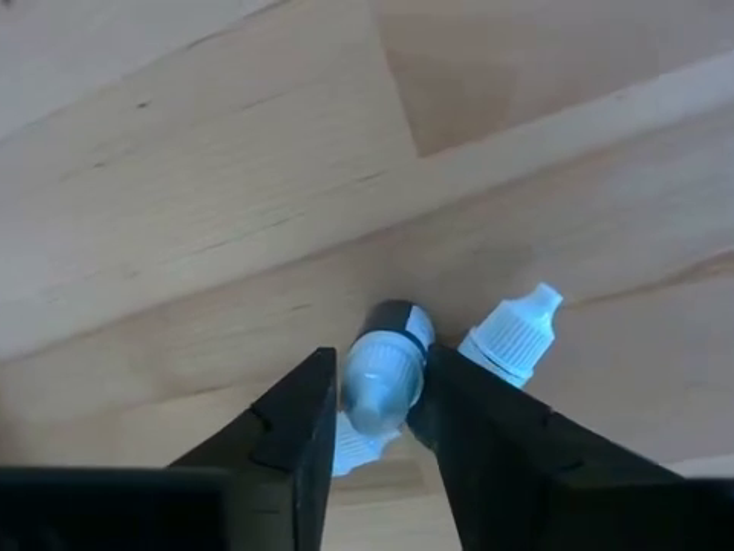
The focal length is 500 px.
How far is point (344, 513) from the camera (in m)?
0.156
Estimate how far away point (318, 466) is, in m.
0.075
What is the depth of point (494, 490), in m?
0.069
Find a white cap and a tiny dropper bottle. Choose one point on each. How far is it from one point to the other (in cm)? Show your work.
White cap: at (511, 332), depth ~ 11.5 cm
Tiny dropper bottle: at (381, 377), depth ~ 10.0 cm
Offset in the image plane ~ 3.3 cm
Depth offset = 11.5 - 10.0 = 1.5 cm
Total distance = sqrt(offset in the image plane**2 + depth offset**2) = sqrt(3.3**2 + 1.5**2) = 3.6 cm
